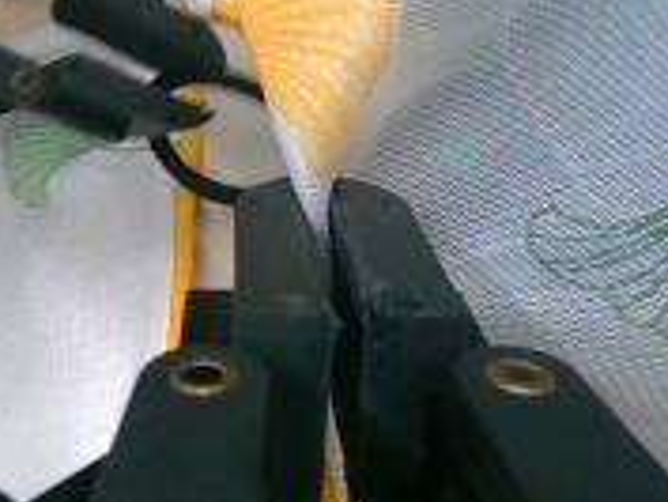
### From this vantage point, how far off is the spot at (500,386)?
72 millimeters.

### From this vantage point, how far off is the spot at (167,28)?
191 millimeters.

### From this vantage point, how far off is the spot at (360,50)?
127 millimeters.

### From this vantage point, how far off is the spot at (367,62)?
129 millimeters.

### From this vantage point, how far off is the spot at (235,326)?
78 millimeters.

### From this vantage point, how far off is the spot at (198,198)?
232 millimeters.

